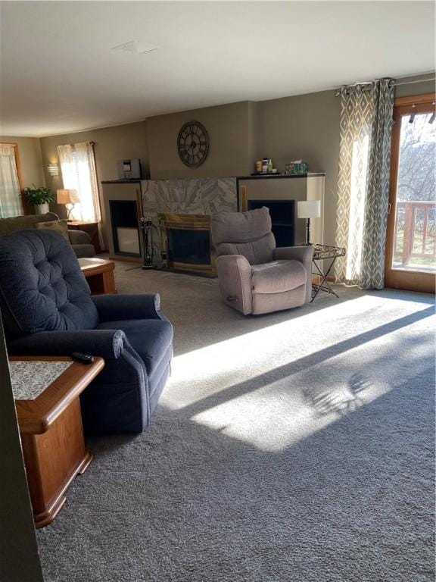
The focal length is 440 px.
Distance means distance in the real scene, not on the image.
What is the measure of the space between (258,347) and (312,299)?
1.50 m

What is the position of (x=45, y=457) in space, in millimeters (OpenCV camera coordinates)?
(-731, 702, 1856)

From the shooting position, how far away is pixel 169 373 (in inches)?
122

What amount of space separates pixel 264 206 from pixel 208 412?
3638 mm

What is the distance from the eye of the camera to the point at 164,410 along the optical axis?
268cm

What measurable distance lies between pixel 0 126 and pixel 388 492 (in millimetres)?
7767

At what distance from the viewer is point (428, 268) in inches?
196

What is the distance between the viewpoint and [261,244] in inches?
194

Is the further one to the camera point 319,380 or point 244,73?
point 244,73

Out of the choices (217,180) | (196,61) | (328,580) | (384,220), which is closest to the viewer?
(328,580)

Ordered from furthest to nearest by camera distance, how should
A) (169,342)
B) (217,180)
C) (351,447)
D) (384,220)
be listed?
(217,180) → (384,220) → (169,342) → (351,447)

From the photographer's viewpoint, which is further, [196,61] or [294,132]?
[294,132]

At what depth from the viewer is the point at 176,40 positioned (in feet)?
10.0

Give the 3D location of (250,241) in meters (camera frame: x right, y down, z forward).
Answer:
(0.36, -0.55, 4.91)

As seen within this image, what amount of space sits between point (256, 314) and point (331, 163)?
2.27 metres

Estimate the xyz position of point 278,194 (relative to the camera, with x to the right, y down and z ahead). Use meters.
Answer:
(0.76, -1.22, 5.55)

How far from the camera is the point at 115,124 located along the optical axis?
771cm

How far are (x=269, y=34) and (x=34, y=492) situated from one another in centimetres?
306

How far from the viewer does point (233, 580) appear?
152 cm

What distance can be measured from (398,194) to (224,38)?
9.56 feet

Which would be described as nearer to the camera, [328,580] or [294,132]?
[328,580]

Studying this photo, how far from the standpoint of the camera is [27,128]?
25.4 ft

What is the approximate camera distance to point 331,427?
96.0 inches
